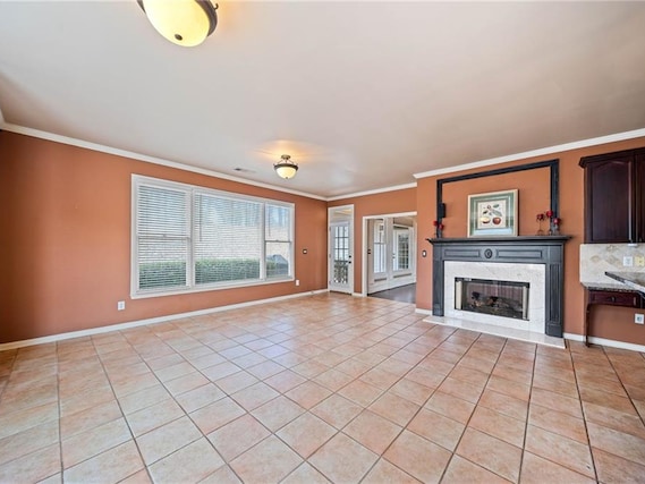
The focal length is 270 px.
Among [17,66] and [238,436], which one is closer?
[238,436]

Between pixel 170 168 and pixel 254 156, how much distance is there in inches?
61.1

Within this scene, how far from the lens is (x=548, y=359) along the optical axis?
2.86 meters

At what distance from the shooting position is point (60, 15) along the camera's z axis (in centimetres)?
176

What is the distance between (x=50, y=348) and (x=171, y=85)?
3418mm

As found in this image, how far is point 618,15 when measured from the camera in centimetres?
154

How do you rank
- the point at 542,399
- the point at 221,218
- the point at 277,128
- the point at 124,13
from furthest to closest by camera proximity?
the point at 221,218 → the point at 277,128 → the point at 542,399 → the point at 124,13

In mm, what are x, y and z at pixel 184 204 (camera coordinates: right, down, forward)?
(-2371, -645, 4780)

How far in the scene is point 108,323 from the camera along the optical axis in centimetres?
401

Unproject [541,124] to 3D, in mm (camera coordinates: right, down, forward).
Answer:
(2483, -1332, 2913)

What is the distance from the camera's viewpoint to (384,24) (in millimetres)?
1673

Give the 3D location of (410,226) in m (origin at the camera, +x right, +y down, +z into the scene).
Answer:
(3.07, -0.54, 9.09)

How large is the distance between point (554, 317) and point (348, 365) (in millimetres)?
2986

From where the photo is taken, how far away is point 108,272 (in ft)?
13.2

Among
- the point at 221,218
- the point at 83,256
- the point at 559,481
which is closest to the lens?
the point at 559,481

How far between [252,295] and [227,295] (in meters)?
0.56

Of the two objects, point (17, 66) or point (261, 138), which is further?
point (261, 138)

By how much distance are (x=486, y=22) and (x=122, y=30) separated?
7.67ft

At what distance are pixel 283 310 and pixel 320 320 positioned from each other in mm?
1044

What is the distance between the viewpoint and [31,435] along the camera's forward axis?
188cm

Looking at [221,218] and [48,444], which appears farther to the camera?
[221,218]

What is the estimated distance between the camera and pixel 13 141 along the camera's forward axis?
343 cm

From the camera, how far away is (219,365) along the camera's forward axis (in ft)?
9.47
